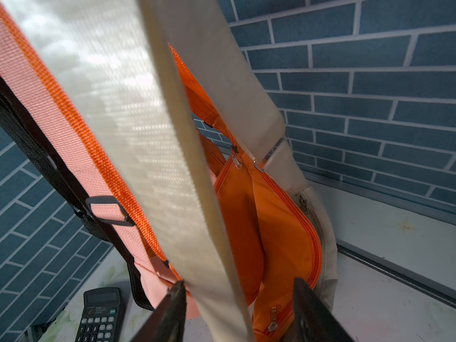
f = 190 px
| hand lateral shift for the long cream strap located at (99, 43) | left 3.5 centimetres |
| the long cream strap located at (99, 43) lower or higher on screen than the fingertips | higher |
